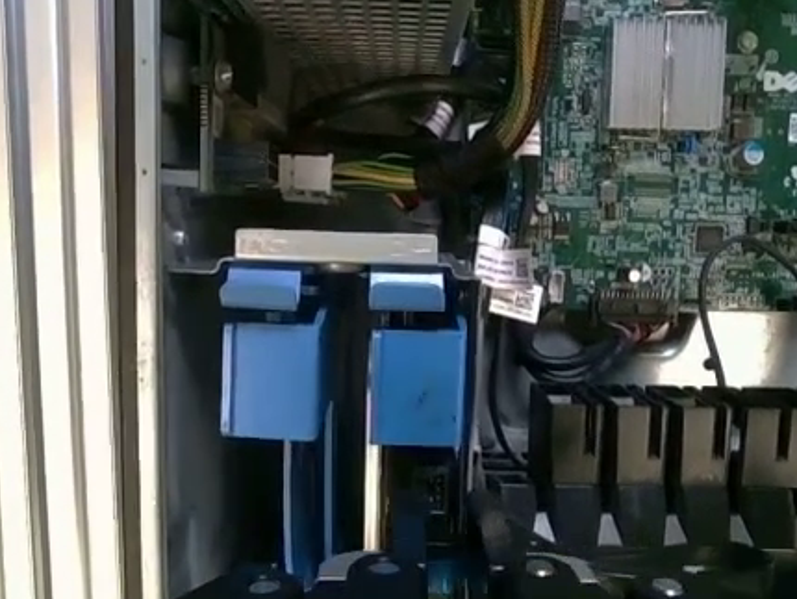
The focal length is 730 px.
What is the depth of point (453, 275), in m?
0.163
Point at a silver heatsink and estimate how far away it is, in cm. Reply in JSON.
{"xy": [666, 58], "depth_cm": 28.3}
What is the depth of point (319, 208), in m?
0.229
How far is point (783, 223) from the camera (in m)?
0.291
